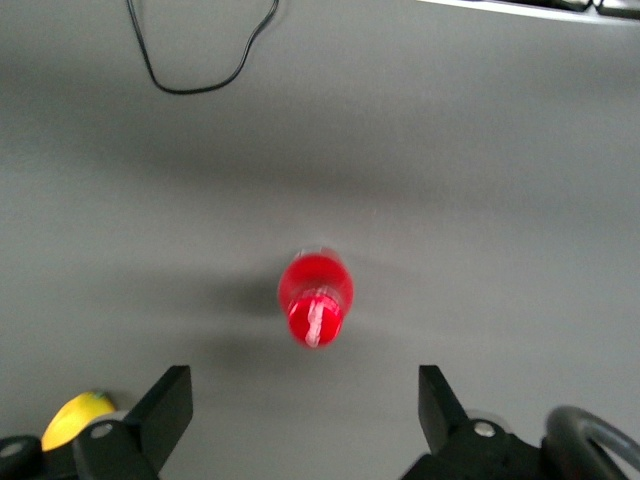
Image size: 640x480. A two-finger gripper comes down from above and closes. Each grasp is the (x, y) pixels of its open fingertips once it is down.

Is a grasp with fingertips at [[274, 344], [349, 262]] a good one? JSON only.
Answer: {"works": true}

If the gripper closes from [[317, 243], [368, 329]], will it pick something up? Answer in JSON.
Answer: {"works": false, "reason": "slips"}

